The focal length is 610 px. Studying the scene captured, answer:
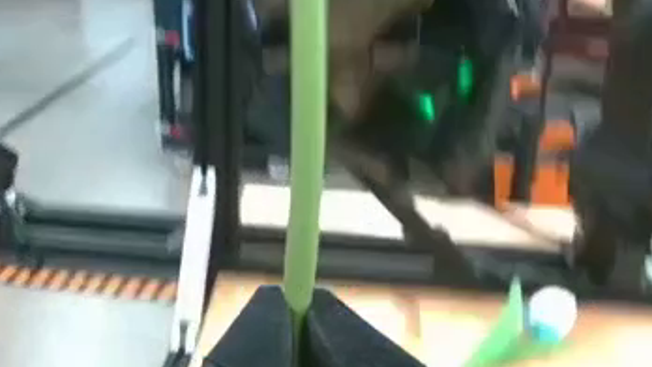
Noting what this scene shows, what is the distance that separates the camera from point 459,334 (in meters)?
0.51

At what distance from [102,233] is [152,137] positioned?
8.012 feet

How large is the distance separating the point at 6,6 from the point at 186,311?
5091 mm

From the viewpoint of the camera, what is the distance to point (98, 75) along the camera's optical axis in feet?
12.35

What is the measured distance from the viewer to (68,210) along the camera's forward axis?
60.6 cm

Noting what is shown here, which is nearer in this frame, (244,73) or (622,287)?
(244,73)

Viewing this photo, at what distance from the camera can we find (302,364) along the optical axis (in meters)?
0.09

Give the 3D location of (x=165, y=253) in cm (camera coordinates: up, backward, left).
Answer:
(-6.6, -55.0, 15.1)

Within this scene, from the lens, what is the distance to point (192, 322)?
0.47m

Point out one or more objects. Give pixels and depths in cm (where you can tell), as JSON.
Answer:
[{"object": "white tulip", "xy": [548, 311], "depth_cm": 51.1}, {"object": "thin green stem", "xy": [295, 270]}]

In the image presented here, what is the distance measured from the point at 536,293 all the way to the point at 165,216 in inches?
13.96

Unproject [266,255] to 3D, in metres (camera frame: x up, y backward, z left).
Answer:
(-0.068, -0.567, 0.058)

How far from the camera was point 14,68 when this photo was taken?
12.452ft

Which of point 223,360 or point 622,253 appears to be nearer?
point 223,360

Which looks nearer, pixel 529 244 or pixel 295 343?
pixel 295 343

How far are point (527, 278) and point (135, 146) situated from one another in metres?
2.52

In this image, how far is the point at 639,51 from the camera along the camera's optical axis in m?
0.46

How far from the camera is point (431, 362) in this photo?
47.9 cm
